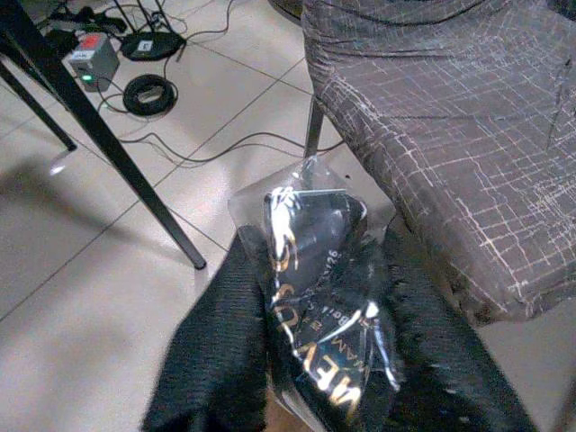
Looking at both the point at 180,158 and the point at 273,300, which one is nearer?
the point at 273,300

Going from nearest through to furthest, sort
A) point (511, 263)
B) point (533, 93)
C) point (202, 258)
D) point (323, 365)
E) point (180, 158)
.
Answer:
point (323, 365), point (511, 263), point (533, 93), point (202, 258), point (180, 158)

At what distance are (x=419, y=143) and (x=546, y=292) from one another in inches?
7.47

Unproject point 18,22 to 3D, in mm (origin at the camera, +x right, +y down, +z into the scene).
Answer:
(-248, -173, 334)

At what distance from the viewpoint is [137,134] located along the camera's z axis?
103.2 centimetres

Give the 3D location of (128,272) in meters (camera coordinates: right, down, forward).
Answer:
(-0.353, 0.133, 0.799)

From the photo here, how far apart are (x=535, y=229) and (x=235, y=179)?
27.18 inches

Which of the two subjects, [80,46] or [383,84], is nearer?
[383,84]

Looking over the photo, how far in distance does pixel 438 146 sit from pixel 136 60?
114.3 cm

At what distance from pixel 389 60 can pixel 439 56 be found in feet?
0.225

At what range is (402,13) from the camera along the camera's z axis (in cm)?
51.2

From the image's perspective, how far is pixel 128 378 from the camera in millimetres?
679

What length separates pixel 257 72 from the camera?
3.717 feet

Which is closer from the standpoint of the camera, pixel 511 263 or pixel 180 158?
pixel 511 263

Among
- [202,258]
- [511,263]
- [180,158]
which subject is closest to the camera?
[511,263]

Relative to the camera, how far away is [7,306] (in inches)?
30.65

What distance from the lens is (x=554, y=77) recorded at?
0.457 m

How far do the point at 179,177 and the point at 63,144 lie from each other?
389mm

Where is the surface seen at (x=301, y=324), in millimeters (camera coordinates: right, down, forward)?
(2, 20, 63)

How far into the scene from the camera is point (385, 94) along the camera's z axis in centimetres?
46.0

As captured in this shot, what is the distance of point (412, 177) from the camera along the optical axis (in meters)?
0.387

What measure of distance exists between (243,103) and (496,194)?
2.741ft

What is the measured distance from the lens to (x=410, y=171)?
391 millimetres
